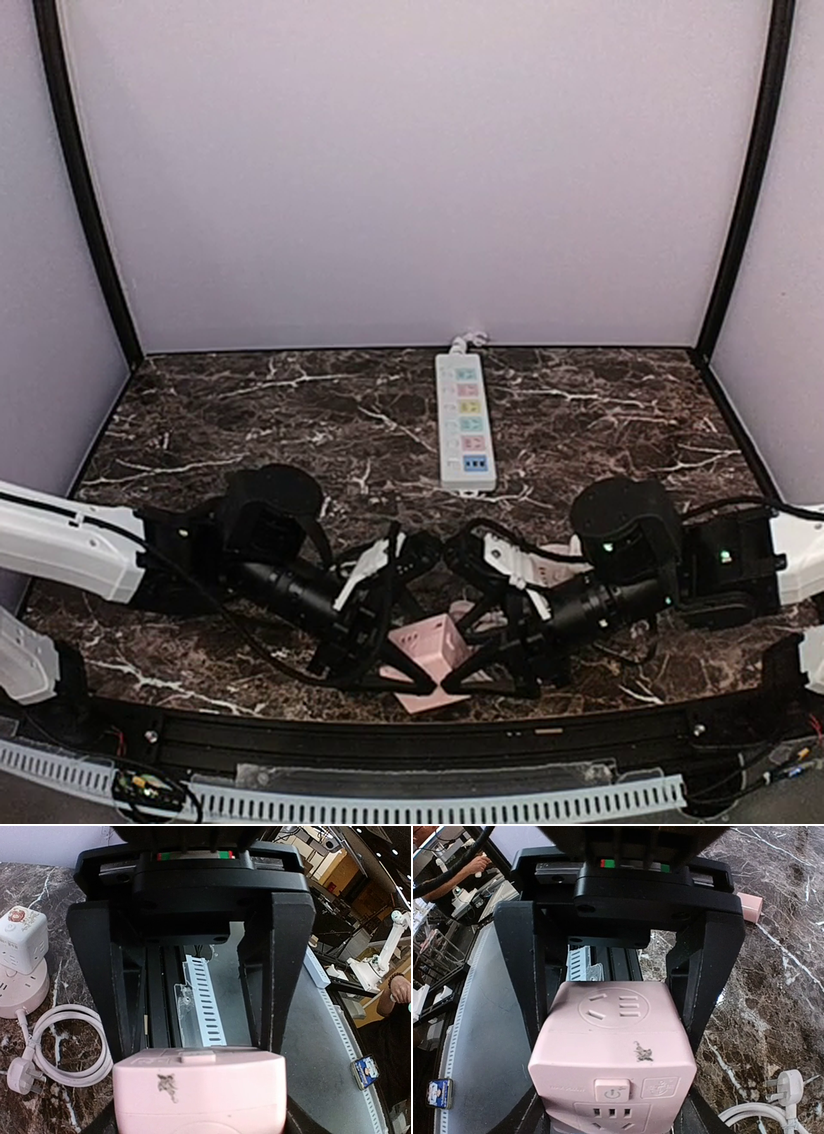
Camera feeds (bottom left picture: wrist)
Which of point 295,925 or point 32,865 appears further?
point 32,865

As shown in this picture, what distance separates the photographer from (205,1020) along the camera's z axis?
321 mm

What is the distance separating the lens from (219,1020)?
0.332 metres

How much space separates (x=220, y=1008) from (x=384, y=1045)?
0.755m

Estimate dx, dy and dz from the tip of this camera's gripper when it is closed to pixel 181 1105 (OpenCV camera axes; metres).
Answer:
(-0.008, -0.015, -0.031)

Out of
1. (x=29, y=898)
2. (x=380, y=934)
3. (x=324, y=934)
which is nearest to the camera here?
(x=29, y=898)

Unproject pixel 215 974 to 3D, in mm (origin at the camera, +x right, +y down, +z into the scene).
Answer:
(26, -11, 394)

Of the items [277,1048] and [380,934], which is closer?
[277,1048]

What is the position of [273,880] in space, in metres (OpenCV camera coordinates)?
(0.027, -0.038, 0.074)

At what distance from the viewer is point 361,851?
3.734 metres

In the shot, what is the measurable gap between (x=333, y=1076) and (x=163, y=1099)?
0.431 meters

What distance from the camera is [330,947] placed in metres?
3.126

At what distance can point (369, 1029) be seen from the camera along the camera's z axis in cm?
72.3

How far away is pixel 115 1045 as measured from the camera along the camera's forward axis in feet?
0.273

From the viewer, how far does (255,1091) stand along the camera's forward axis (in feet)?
0.207

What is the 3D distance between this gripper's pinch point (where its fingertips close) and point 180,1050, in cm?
2.5

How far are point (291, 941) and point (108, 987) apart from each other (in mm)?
72

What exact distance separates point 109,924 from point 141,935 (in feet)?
0.152

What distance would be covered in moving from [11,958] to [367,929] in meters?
5.757

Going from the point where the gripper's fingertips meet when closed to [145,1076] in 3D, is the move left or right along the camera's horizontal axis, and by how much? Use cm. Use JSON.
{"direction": "left", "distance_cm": 2.0}

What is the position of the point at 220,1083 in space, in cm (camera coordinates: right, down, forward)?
(0.6, 3.2, 6.4)

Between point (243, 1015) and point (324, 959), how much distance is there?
47.0 cm

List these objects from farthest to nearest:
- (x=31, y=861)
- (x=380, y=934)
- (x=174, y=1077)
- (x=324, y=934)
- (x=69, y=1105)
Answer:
(x=324, y=934) → (x=380, y=934) → (x=31, y=861) → (x=69, y=1105) → (x=174, y=1077)

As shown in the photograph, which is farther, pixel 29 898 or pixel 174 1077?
pixel 29 898

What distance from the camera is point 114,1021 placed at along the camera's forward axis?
0.081 metres

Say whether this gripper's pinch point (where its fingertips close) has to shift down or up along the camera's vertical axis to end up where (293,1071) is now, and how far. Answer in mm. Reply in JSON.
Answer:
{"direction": "down", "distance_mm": 98}

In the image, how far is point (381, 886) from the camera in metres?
3.535
